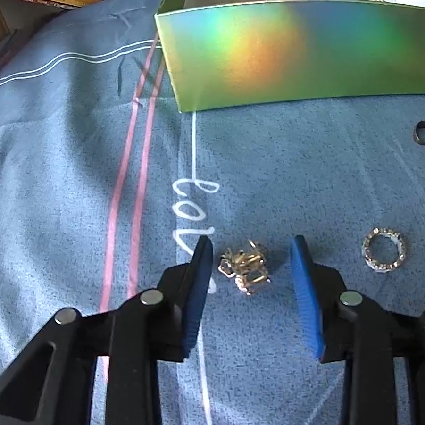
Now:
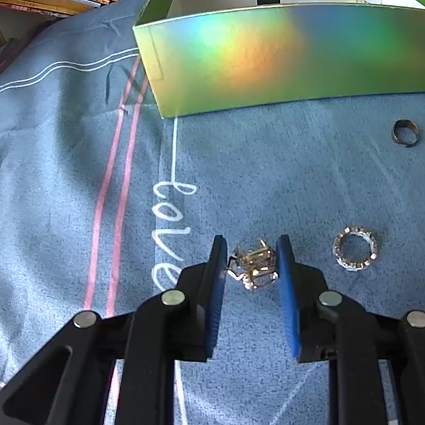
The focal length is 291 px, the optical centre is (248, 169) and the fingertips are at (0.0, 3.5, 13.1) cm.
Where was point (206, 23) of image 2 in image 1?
[227, 15]
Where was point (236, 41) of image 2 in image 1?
[257, 35]
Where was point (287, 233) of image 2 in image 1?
[310, 234]
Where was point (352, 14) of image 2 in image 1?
[371, 12]
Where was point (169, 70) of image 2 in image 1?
[189, 62]
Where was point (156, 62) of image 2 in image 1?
[177, 54]
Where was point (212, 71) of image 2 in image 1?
[233, 65]
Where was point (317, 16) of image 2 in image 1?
[338, 13]
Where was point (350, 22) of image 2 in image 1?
[369, 20]
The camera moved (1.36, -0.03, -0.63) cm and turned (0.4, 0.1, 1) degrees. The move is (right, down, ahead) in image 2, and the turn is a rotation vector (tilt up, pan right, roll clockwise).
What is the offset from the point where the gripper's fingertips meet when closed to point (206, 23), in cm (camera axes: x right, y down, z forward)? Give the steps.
Same point in image 1: (227, 15)
Lens distortion: too large to triangulate
Depth by eye ≈ 14.6 cm
Right of the camera ≈ -2.4 cm
Down from the camera ≈ -8.1 cm
Offset = (right, down, depth) − fingertips = (-2.4, -8.1, 14.6) − (0.0, 3.5, 13.1) = (-2.4, -11.6, 1.5) cm
Between the fingers? no
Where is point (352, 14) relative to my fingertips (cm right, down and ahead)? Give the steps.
Same point in image 1: (371, 12)
Lens distortion: too large to triangulate
Depth by eye ≈ 14.8 cm
Right of the camera ≈ 6.2 cm
Down from the camera ≈ -9.3 cm
Offset = (right, down, depth) − fingertips = (6.2, -9.3, 14.8) − (0.0, 3.5, 13.1) = (6.2, -12.8, 1.7) cm
Between the fingers? no
